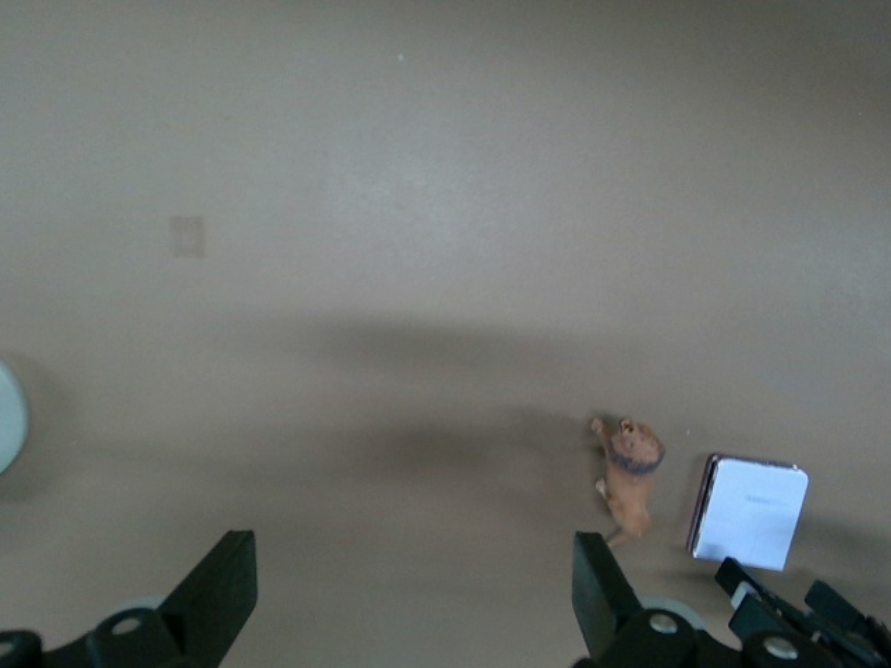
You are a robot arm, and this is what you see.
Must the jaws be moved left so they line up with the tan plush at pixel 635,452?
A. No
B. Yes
A
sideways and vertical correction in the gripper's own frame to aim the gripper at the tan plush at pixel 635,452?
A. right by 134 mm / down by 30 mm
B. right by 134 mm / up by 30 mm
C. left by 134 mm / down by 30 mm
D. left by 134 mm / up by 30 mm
A
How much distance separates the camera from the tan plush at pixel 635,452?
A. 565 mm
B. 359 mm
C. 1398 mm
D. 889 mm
B
